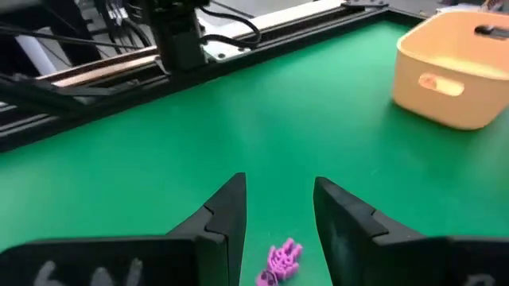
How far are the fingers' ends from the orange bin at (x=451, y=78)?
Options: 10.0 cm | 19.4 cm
19.4 cm
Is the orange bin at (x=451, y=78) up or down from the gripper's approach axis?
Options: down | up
up
